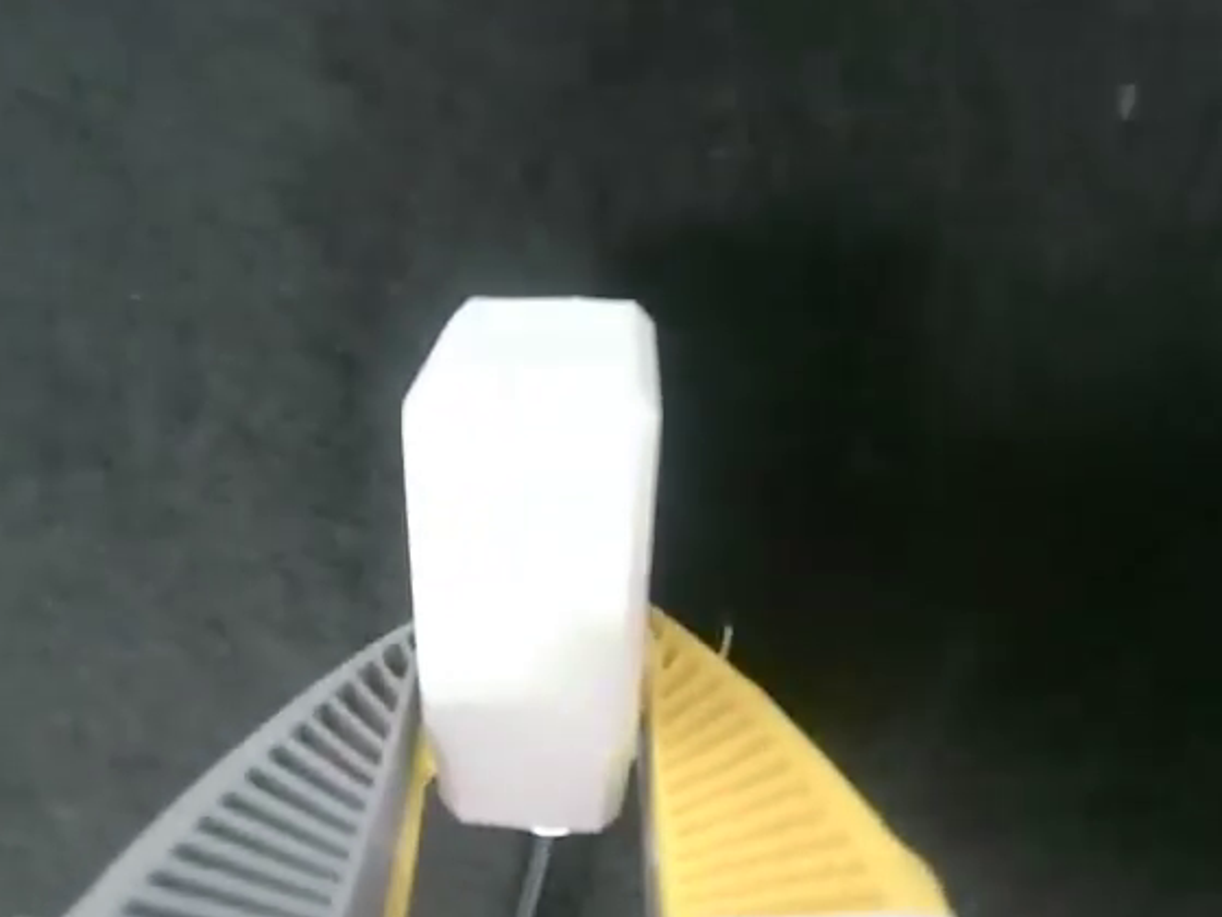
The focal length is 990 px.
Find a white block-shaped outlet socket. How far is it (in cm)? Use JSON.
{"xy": [531, 407], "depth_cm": 9.1}
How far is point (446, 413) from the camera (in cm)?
9.1
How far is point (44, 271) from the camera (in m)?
0.149
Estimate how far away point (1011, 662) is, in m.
0.113
